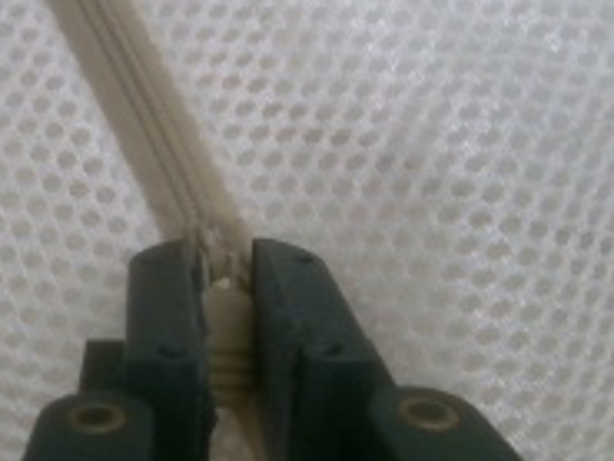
Depth estimate for the zipper near (x=224, y=290), please. Report lengths in mm. Leave out the unit.
101
What distance is there between the surface at (x=416, y=137) and the zipper near (x=224, y=290)? Report lengths in mm. Leave out the unit.
40
I need to know if the surface at (x=250, y=316) is closer than 200 mm to the camera. Return a boolean.
true
160 mm — is the surface at (x=416, y=137) closer than that to the camera? Return a boolean.
true
Is it more than 62 mm from the camera to the surface at (x=240, y=326)? Return a boolean.
true
Looking at this photo, what's the depth of the surface at (x=270, y=237)? Report lengths in mm. Leave out the unit.
113
